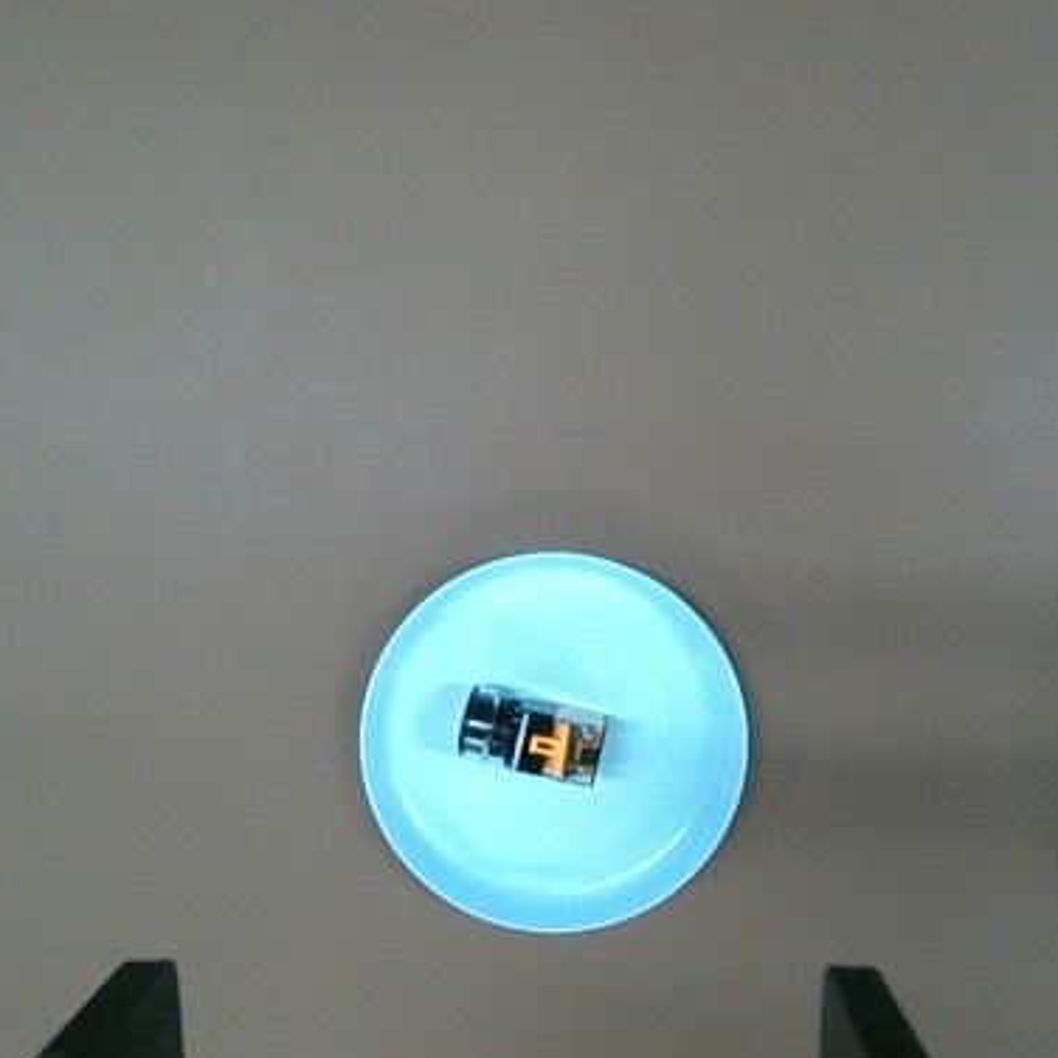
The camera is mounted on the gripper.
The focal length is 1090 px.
the blue plate width = 0.186 metres
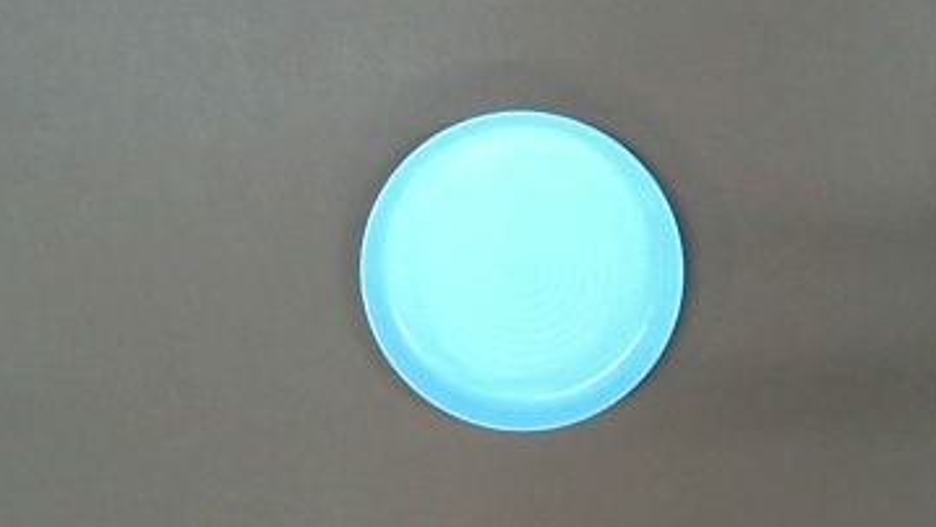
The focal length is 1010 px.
the light blue plate width = 0.185 metres
